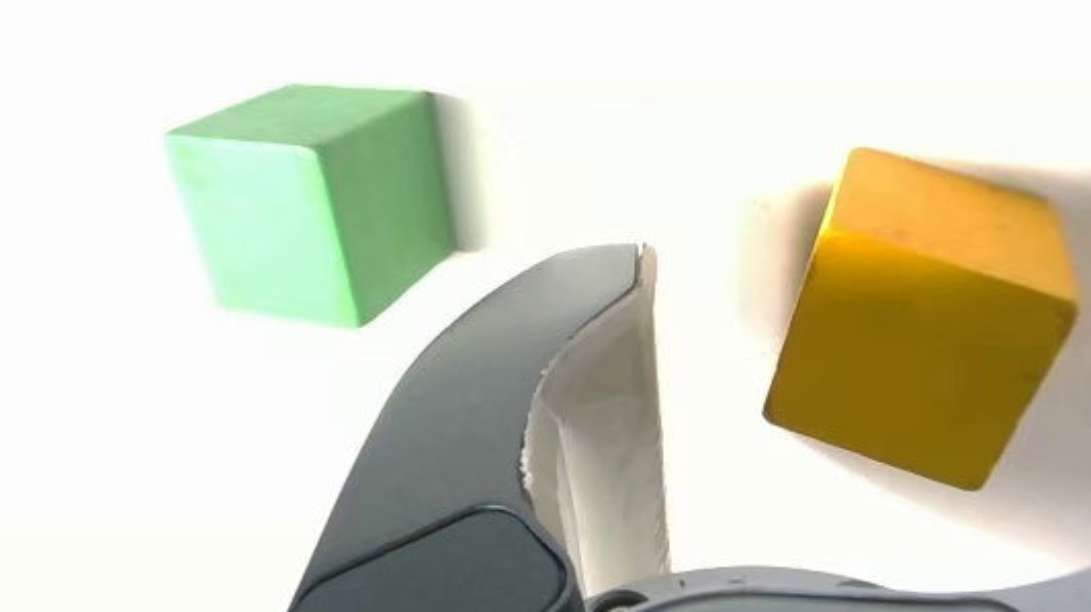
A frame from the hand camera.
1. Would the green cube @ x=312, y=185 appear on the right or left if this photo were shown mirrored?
right
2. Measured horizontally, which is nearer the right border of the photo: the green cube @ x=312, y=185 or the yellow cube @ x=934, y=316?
the yellow cube
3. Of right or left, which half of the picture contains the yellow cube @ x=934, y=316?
right
